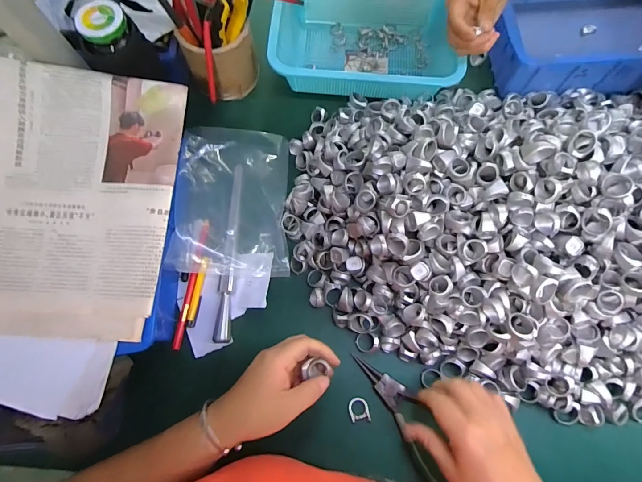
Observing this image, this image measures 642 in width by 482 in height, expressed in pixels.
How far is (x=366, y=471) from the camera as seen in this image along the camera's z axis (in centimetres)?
39.0

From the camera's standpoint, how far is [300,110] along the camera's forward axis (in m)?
0.571

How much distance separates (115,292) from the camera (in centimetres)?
36.1

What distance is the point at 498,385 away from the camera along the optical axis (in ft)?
1.309

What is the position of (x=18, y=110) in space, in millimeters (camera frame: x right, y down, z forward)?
(-322, -139, 374)

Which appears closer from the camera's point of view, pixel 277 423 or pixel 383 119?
pixel 277 423

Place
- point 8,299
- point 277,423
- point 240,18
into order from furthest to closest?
point 240,18
point 8,299
point 277,423

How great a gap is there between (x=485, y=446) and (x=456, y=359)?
11.6cm

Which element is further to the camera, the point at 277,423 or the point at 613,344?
the point at 613,344

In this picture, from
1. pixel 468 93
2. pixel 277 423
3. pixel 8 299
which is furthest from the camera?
pixel 468 93

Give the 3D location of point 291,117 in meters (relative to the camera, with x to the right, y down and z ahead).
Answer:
(-0.047, -0.196, 0.559)

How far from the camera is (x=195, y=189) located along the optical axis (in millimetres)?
457

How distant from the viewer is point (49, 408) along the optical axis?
0.330 metres

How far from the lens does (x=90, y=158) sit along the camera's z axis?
1.270 feet

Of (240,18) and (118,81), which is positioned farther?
(240,18)

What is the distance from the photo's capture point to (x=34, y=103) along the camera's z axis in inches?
14.94

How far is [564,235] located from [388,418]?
28.1 cm

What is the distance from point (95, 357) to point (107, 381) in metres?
0.026

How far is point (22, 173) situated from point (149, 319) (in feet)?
0.701

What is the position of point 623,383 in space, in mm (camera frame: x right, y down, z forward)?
(339, 159, 394)

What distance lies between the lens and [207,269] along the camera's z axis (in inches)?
18.04

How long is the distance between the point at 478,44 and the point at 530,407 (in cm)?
42.4

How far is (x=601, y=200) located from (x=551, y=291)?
0.108 metres
